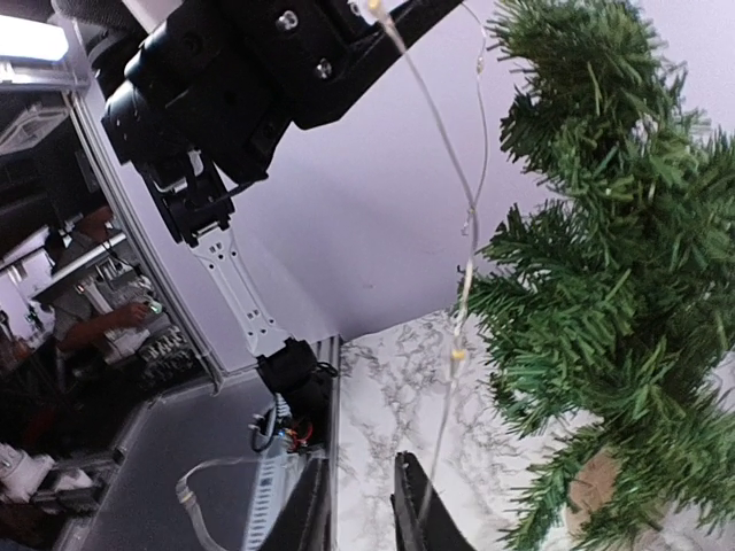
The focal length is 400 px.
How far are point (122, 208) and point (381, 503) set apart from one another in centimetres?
81.4

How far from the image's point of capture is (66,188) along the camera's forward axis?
762 mm

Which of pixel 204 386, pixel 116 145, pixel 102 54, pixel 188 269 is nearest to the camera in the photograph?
pixel 102 54

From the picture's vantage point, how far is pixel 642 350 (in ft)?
0.458

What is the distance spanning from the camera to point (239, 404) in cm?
73.2

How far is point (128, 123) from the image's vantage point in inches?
6.82

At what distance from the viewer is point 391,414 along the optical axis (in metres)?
0.557

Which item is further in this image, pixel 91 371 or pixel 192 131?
pixel 91 371

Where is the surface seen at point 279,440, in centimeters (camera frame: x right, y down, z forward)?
(-12.5, 26.9, 58.9)

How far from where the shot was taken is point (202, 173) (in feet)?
1.523

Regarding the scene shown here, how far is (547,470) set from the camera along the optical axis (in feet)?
0.696

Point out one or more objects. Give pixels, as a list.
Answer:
- light string [470,219]

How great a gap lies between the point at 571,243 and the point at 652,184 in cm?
6.7

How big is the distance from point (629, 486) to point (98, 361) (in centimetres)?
421.6

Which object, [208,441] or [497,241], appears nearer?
[497,241]

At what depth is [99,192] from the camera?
0.809 m

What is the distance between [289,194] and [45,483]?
91.1cm

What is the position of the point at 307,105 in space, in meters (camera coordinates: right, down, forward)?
(-0.018, -0.059, 0.131)
